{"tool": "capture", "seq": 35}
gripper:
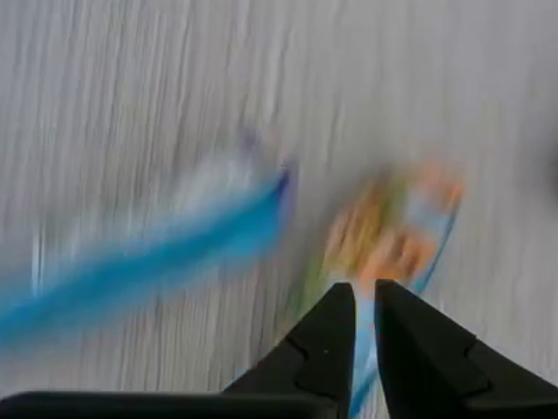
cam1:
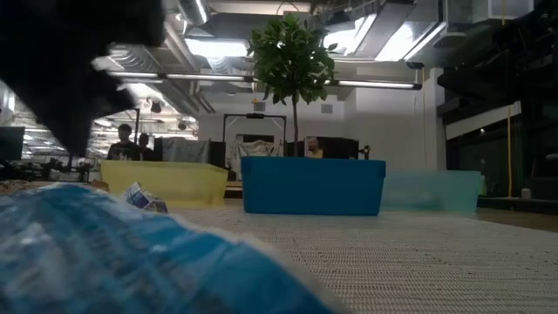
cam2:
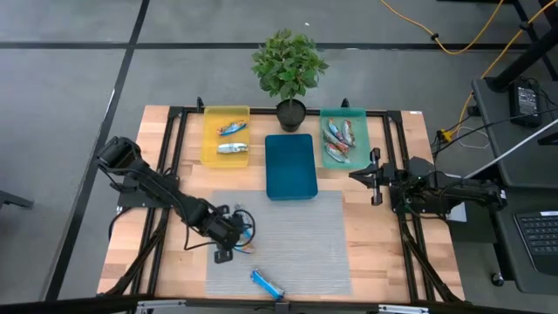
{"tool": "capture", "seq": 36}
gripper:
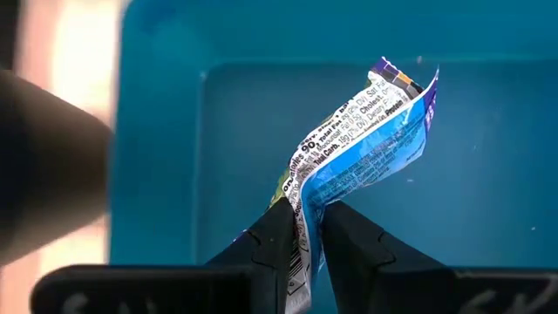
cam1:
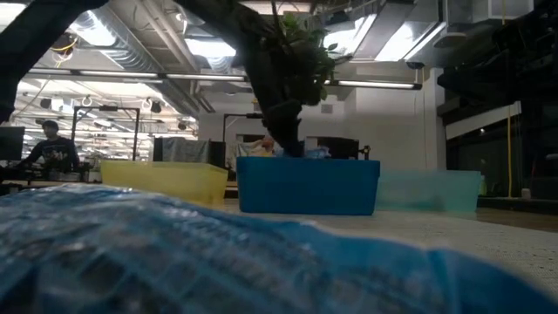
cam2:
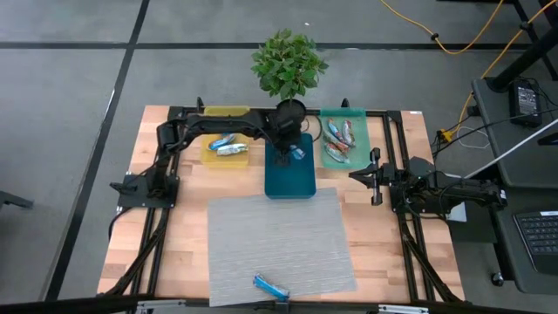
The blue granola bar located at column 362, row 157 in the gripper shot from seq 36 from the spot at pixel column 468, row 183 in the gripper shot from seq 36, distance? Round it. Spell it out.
Twelve centimetres
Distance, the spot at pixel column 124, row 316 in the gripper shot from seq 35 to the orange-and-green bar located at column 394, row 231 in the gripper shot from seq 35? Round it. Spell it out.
Eleven centimetres
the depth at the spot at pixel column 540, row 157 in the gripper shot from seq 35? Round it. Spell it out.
Twenty centimetres
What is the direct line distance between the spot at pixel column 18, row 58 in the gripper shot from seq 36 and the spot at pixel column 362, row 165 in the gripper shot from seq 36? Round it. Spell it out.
Twenty-nine centimetres
